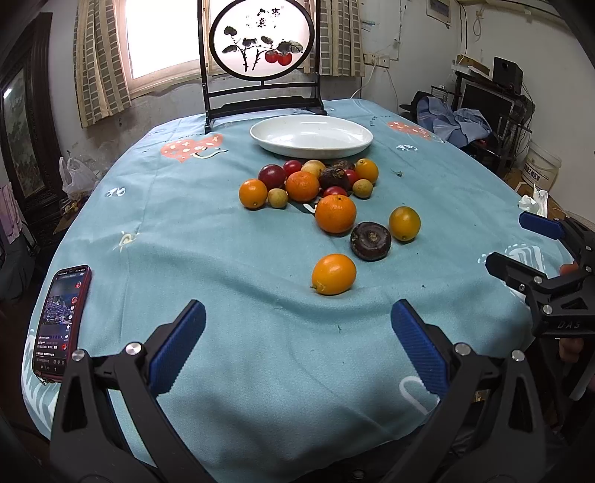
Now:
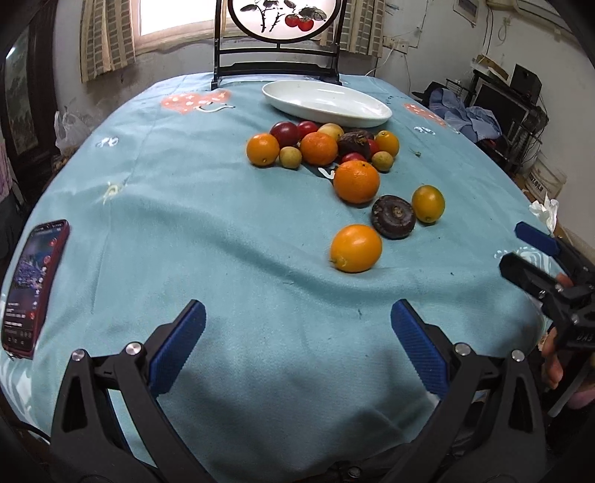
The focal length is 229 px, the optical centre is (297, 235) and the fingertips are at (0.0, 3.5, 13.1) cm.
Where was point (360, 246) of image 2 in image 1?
[335, 272]
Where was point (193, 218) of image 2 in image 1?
[199, 261]
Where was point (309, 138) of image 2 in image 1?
[292, 179]
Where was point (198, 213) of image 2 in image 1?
[203, 257]
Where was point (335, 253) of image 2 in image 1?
[315, 281]
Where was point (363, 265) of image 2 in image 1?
[339, 288]
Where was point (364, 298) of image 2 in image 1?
[342, 316]
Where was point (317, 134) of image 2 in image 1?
[299, 174]
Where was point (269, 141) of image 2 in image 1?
[257, 186]
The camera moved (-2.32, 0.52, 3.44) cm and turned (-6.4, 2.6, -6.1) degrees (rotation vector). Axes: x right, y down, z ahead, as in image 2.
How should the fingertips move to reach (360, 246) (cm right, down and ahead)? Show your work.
In image 1: (335, 272)
Lens distortion: small
Corrected for the turn = (335, 272) rotated by (6.4, -2.6, 6.1) degrees = (321, 249)
Shift in x = 321 - 360 = -39 px
Pixels from centre = 321 - 297 = 24 px
Depth = (focal length * move right - pixels from centre * move ahead) / shift = (229 * (-2.32) - 24 * 3.44) / (-39) = (-531.28 - 82.56) / (-39) = -613.84 / (-39) = 15.7 cm
Right of the camera ~ 4.5 cm
Down from the camera ~ 0.7 cm
From the fingertips = (right, down, depth) - fingertips = (4.5, 0.7, 15.7) - (0.0, 3.5, 13.1) = (4.5, -2.8, 2.6) cm
Between the fingers? no
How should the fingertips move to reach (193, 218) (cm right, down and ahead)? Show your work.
In image 1: (199, 261)
Lens distortion: small
Corrected for the turn = (199, 261) rotated by (6.4, -2.6, 6.1) degrees = (186, 224)
Shift in x = 186 - 193 = -7 px, too small to triangulate
Depth by eye ~ 17.6 cm
Right of the camera ~ -8.6 cm
Down from the camera ~ -1.4 cm
From the fingertips = (right, down, depth) - fingertips = (-8.6, -1.4, 17.6) - (0.0, 3.5, 13.1) = (-8.6, -4.9, 4.5) cm
Between the fingers? no
